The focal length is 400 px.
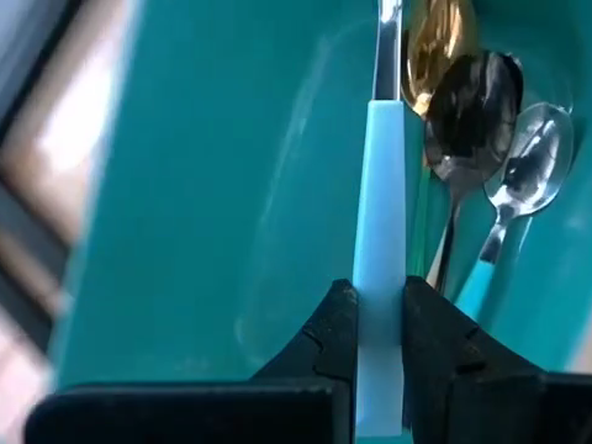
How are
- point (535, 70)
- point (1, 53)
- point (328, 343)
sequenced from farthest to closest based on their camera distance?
point (1, 53) > point (535, 70) > point (328, 343)

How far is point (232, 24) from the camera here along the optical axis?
7.90 inches

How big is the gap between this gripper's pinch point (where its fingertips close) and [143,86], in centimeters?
13.6

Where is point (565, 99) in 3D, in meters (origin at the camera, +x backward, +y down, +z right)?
(-0.201, -0.066, 0.145)

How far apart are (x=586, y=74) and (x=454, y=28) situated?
75mm

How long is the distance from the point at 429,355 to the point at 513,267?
0.597 ft

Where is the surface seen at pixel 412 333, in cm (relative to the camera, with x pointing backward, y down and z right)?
(-7.6, 2.2, 2.3)

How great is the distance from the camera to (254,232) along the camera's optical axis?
268 millimetres

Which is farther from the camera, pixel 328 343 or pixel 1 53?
pixel 1 53

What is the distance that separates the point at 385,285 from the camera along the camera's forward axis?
92mm

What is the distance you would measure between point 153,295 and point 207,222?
0.049 meters

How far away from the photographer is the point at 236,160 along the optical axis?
0.236 meters

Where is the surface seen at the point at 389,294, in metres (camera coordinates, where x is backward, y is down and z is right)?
(-0.092, 0.017, 0.022)

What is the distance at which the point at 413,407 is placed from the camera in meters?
0.073

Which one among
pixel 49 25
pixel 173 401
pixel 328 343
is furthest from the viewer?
pixel 49 25

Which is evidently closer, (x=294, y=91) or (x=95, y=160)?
(x=294, y=91)

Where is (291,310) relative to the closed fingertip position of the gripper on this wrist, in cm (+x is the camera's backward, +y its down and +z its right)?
(-15.9, 3.9, -2.3)

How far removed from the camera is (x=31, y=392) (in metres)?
0.370

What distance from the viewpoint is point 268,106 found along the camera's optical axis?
0.795ft

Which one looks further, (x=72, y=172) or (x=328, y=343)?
(x=72, y=172)

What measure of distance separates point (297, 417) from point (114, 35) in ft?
1.121

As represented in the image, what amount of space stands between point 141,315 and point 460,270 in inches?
7.01

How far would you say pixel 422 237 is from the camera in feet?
0.734

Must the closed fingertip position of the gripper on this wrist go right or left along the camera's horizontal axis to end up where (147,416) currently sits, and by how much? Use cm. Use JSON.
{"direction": "left", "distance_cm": 3.4}

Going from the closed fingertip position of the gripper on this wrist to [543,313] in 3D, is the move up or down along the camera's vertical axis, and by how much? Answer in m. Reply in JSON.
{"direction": "down", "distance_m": 0.032}

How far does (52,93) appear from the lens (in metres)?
0.332

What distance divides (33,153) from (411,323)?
0.364 metres
